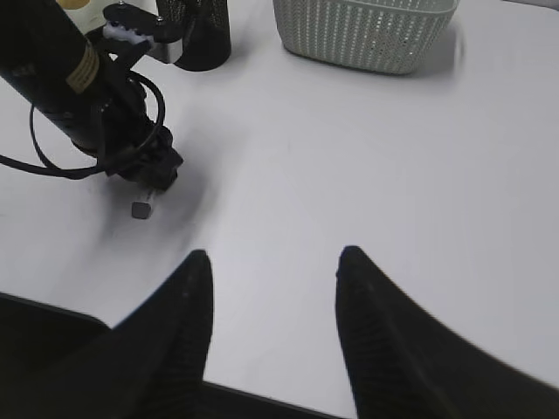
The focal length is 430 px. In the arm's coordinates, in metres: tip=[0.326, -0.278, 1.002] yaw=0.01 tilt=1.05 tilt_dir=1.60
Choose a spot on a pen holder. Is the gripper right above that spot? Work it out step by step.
Pen holder: pixel (200, 36)
Spot straight below the gripper: (283, 413)
Error right in the picture ≈ -0.078 m
Error up in the picture ≈ 0.357 m
Picture right, in the arm's axes = (cos(yaw), sin(yaw)) = (cos(0.01), sin(0.01)) = (1.000, 0.010)
Picture up, in the arm's axes = (-sin(yaw), cos(yaw)) = (-0.010, 1.000)
Move = error right × picture right + error up × picture up = -0.078 × (1.000, 0.010) + 0.357 × (-0.010, 1.000) = (-0.082, 0.356) m
New position = tip + move = (0.326, -0.278) + (-0.082, 0.356) = (0.244, 0.078) m
Length of the move = √((-0.082)² + 0.356²) = 0.365 m
Lined up (within 0.02 m)? 0.365 ≥ 0.02, so no
